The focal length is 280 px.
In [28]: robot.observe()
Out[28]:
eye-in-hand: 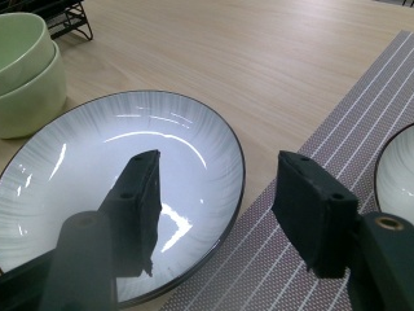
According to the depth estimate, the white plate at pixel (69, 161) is 23.6 cm from the camera.
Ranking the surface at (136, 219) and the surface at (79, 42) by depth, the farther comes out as the surface at (79, 42).
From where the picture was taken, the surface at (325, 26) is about 38.3 cm away.
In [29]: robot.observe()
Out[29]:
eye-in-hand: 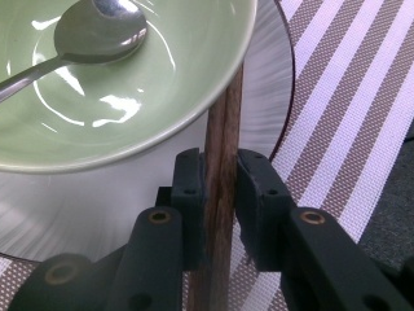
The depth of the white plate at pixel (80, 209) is 12.2 cm.
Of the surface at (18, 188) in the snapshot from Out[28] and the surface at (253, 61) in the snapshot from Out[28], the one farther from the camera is the surface at (253, 61) in the snapshot from Out[28].
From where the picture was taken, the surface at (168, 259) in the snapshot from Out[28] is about 17.3 cm away.
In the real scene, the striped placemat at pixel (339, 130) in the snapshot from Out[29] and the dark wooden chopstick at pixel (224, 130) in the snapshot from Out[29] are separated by 9.7 cm, point to point.
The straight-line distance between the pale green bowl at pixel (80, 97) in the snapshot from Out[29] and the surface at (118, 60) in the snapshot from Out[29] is 2.6 cm.
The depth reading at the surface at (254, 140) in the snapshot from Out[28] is 25.8 cm.
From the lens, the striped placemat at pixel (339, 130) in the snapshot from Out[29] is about 16.4 cm away.
